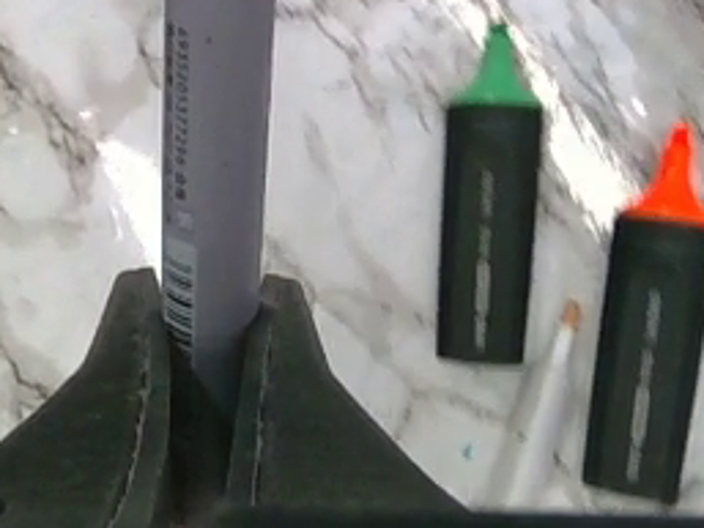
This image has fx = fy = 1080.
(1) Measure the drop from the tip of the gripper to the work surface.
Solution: Approx. 170 mm
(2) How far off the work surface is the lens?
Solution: Approx. 312 mm
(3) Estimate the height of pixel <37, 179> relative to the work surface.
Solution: Approx. 0 mm
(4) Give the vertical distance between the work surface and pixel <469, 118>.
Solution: Approx. 16 mm
